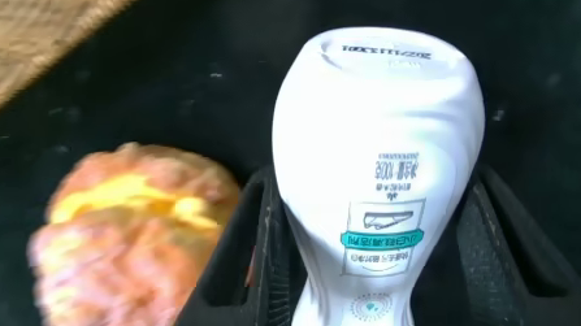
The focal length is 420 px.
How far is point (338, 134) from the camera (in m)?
0.089
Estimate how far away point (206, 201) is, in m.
0.143
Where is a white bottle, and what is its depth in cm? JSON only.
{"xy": [377, 121], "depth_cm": 8.7}
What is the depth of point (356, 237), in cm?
10.0
